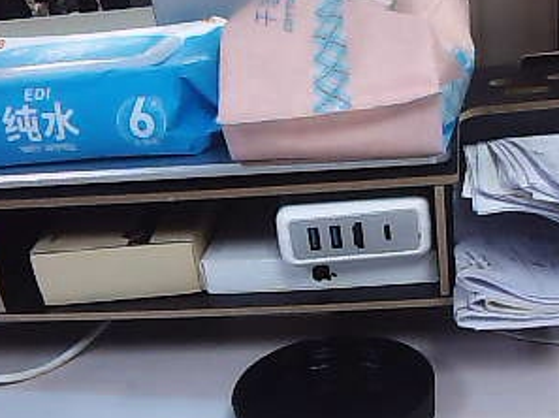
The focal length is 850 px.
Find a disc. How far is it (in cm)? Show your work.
Position in the image: (334, 405)
Opposite edges: (232, 406), (433, 406)
Span in pixels = 433 - 232 = 201 px
Physical span: about 9.8 cm
Distance from the camera = focal length * physical span / span in pixels = 850 * 9.8 / 201 = 41.4 cm
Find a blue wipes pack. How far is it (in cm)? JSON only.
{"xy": [38, 102], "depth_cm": 42.4}
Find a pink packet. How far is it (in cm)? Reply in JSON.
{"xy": [347, 48], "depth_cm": 40.3}
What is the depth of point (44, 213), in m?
0.472
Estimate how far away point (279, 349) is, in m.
0.453
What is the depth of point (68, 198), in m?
0.430
